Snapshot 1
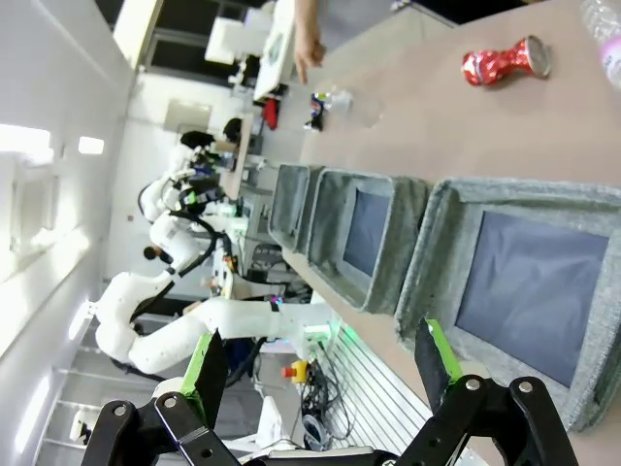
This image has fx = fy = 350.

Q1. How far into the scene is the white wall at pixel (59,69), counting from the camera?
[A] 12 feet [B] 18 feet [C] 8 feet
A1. [C]

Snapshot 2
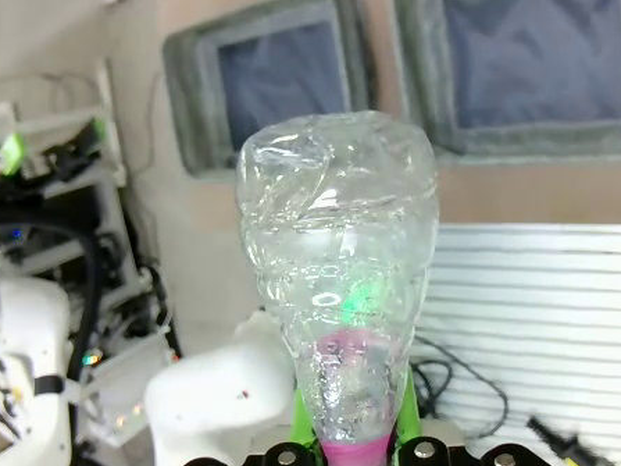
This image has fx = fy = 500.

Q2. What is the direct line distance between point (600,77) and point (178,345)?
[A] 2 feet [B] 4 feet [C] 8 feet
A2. [C]

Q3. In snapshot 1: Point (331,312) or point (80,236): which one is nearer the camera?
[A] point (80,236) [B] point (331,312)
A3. [B]

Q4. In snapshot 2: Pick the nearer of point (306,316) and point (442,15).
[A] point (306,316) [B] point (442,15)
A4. [A]

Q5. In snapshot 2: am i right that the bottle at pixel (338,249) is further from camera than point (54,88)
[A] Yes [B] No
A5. [B]

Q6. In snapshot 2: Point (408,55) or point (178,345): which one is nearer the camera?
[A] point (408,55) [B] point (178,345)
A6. [A]

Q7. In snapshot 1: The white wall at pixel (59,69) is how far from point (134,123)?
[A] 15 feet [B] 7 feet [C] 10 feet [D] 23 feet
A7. [C]

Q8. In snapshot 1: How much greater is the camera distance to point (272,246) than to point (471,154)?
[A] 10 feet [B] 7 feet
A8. [B]

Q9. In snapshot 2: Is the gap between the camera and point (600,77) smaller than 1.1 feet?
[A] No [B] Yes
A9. [A]

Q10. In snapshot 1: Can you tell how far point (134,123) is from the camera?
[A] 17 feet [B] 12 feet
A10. [A]

